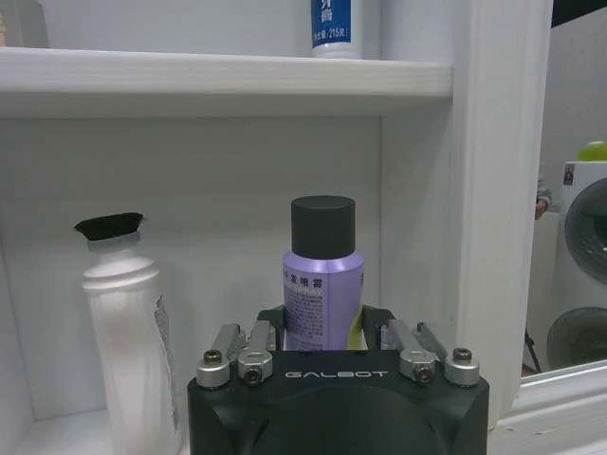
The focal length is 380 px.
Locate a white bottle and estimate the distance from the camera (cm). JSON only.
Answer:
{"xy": [125, 351], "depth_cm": 19.6}

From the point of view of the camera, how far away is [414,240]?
0.824ft

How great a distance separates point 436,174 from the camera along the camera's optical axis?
8.61 inches

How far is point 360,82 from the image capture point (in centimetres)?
18.9

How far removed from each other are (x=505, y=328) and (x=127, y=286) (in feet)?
0.682

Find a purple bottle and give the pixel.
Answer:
[321, 284]

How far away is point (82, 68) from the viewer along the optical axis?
0.155m

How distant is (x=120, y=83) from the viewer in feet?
0.523

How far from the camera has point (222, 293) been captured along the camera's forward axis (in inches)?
11.05

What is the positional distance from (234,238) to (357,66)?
0.148 meters

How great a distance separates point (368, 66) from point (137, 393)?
0.212m

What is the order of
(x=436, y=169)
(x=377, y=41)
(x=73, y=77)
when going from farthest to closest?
(x=377, y=41)
(x=436, y=169)
(x=73, y=77)

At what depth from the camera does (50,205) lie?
238mm

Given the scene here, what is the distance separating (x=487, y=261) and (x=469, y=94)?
0.087m

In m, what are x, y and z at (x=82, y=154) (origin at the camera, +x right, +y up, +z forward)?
(-0.145, 0.050, 0.237)

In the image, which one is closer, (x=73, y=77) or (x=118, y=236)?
(x=73, y=77)

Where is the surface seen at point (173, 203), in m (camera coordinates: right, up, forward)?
(-0.093, 0.020, 0.259)

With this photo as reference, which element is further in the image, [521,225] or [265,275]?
[265,275]

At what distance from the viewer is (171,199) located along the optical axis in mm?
258
